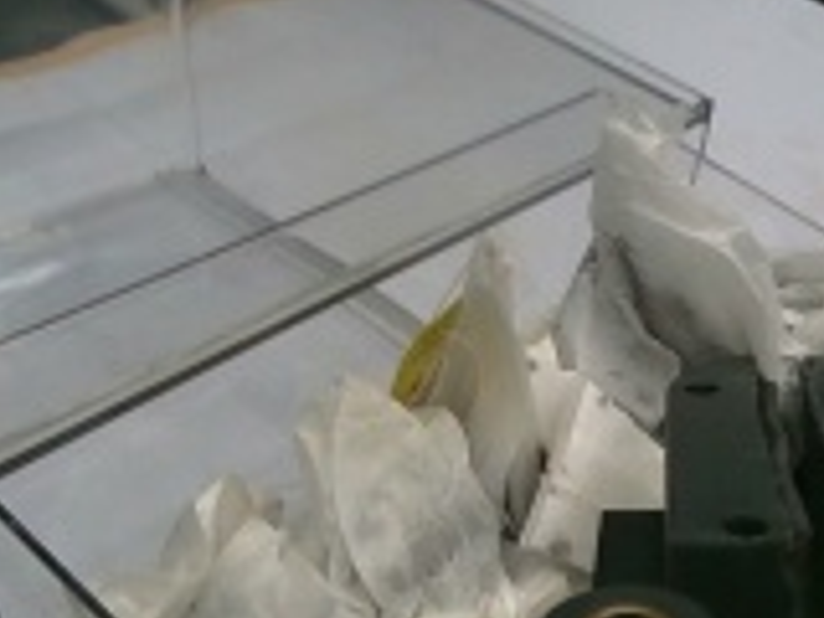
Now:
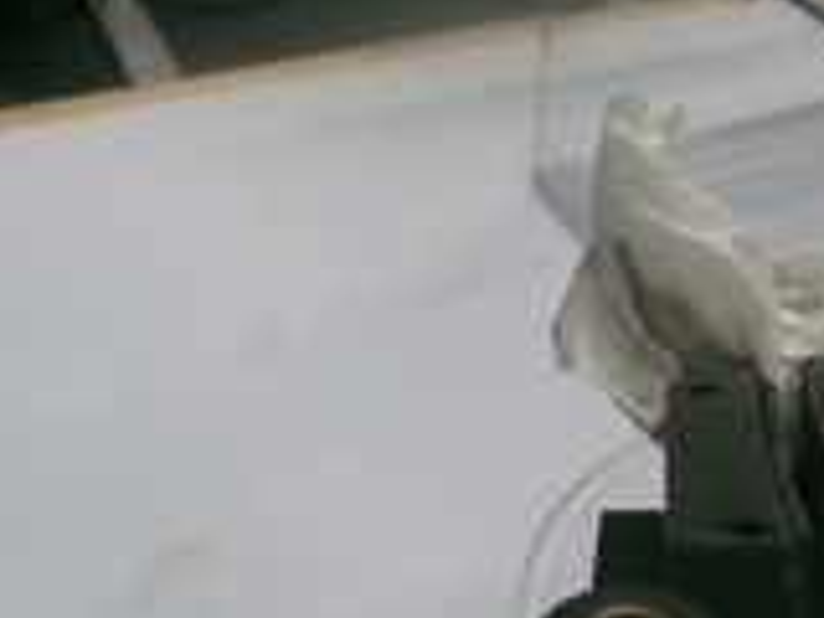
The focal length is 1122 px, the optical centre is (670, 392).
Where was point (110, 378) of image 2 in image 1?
out of view
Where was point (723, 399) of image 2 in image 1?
on the gripper
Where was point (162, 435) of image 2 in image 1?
out of view
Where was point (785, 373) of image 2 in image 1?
moved
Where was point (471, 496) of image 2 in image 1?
out of view
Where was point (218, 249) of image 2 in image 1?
out of view
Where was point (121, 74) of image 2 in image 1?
out of view
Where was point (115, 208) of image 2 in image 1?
out of view
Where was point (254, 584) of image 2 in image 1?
out of view
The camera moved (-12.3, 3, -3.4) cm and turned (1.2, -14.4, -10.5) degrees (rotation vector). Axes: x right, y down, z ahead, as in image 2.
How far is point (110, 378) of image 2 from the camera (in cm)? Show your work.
In image 1: out of view, so can't triangulate
Estimated depth ≈ 27.2 cm
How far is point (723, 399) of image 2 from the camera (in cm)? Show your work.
In image 1: it moves with the camera, so can't triangulate
Estimated depth ≈ 10.1 cm
